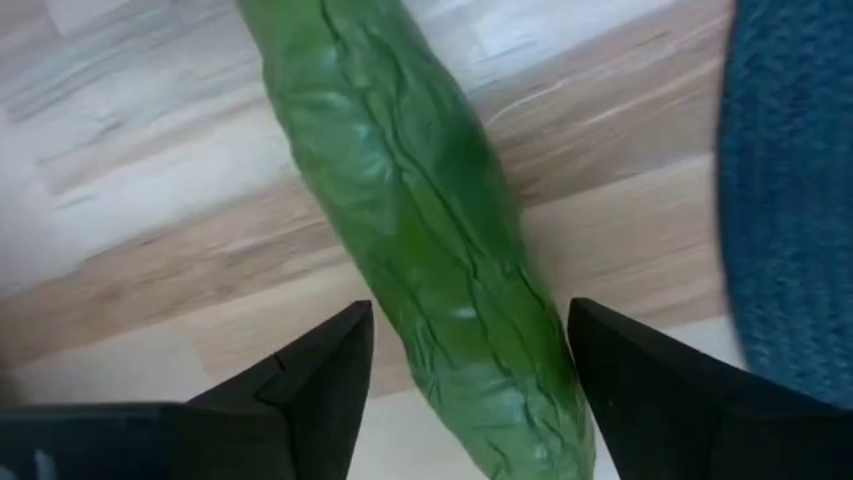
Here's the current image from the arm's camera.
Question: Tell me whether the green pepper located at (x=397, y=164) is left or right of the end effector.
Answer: It's left for the green pepper located at (x=397, y=164).

